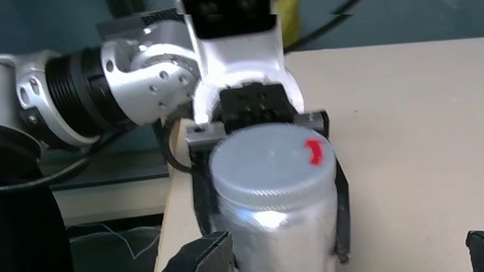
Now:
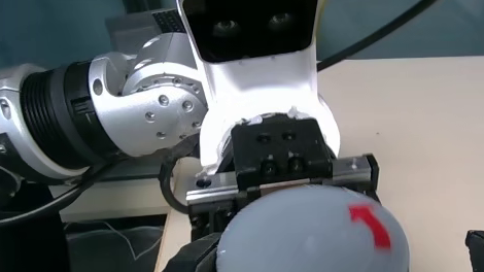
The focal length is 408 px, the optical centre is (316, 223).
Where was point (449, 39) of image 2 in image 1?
[424, 28]
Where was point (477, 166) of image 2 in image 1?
[442, 133]
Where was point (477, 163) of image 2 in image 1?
[442, 131]
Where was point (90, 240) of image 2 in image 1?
[89, 243]
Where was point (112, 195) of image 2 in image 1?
[109, 197]
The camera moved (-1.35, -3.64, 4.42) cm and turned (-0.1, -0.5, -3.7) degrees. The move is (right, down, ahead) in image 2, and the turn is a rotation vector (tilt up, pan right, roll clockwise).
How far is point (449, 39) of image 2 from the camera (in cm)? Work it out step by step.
In image 1: (424, 28)
Lens distortion: small
Without the rotation = (424, 28) rotated by (0.1, 0.5, 3.7) degrees = (440, 34)
Shift in x = 440 - 449 = -9 px, too small to triangulate
Depth ≈ 130.3 cm
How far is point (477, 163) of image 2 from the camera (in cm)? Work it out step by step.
In image 1: (442, 131)
Lens distortion: small
Without the rotation = (442, 131) rotated by (0.1, 0.5, 3.7) degrees = (452, 138)
Shift in x = 452 - 477 = -25 px
Pixels from centre = 452 - 316 = 136 px
Depth = (focal length · move right - pixels from centre · move ahead) / shift = (408 · (-1.35) - 136 · 4.42) / (-25) = (-550.8 - 601.12) / (-25) = -1151.92 / (-25) = 46.1 cm
